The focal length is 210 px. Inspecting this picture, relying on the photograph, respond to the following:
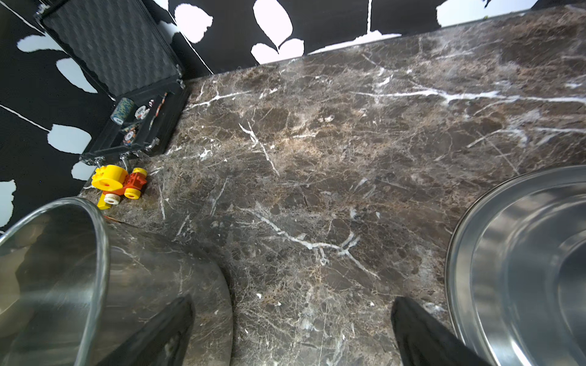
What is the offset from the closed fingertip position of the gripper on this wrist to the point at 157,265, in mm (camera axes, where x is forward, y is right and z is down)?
(91, -121, 15)

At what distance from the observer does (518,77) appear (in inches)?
10.67

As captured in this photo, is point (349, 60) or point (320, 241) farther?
point (349, 60)

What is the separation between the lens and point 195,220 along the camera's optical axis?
1.188 feet

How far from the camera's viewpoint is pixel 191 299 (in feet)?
0.671

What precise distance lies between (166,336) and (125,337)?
0.108 meters

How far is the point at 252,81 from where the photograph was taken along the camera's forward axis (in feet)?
1.578

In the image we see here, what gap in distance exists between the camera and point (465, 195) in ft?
0.771

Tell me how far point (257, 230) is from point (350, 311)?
0.158 meters

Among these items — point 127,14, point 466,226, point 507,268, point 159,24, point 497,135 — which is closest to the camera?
point 507,268

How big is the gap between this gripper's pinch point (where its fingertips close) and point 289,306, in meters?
0.177

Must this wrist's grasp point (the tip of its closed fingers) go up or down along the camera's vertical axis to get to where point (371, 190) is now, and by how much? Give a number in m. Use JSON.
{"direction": "up", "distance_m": 0.047}

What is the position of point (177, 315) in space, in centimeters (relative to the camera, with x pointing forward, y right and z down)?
(8.2, -4.5, 4.8)

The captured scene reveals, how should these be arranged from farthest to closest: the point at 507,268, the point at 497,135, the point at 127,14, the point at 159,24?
1. the point at 159,24
2. the point at 127,14
3. the point at 497,135
4. the point at 507,268

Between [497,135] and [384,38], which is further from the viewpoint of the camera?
[384,38]

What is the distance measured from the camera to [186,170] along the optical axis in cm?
42.9

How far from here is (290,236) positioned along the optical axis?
0.947ft

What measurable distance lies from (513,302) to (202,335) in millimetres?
294

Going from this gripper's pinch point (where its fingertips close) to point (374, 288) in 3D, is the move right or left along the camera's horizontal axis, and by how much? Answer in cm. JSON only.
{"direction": "right", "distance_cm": 9.3}

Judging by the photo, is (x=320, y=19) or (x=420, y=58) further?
(x=320, y=19)

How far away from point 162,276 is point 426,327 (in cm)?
20.1

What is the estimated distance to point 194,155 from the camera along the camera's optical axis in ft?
1.447

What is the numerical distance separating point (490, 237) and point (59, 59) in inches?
37.26

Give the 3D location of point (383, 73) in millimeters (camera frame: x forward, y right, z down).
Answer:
(354, 161, -185)

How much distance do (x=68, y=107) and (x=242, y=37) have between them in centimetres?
51.2

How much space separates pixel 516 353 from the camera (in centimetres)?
16.8

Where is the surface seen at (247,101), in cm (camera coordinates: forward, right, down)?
(45.6, -9.4, -17.8)
